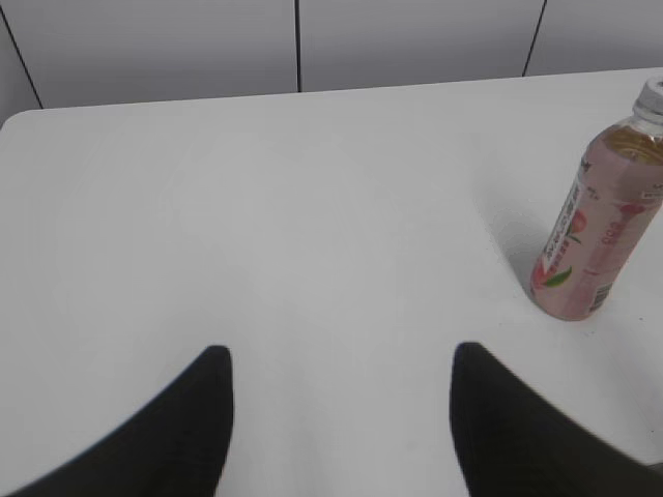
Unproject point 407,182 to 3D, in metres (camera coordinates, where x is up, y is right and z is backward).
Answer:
(0.056, 0.088, -0.587)

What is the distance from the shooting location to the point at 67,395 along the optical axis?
39.4cm

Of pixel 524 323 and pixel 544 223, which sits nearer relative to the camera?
pixel 524 323

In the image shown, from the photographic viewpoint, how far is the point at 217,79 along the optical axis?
0.809 metres

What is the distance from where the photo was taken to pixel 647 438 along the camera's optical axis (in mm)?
374

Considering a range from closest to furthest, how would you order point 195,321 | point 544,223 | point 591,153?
point 591,153, point 195,321, point 544,223

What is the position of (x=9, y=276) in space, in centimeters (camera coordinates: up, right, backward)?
(-4.2, -30.0, -48.0)

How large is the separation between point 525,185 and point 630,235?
21.3cm

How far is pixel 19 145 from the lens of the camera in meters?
0.632

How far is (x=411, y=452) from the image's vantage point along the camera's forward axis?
365 millimetres

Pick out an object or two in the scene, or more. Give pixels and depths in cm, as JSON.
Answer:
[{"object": "bottle", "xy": [598, 234], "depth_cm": 38.3}]

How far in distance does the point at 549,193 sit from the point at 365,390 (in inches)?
12.89

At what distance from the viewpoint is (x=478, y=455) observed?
0.098 m

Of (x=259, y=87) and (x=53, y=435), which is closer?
(x=53, y=435)

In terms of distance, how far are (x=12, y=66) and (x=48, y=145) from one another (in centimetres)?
20.9

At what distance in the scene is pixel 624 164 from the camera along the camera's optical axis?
345 millimetres

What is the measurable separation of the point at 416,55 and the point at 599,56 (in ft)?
1.008

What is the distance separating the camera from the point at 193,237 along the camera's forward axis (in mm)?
519
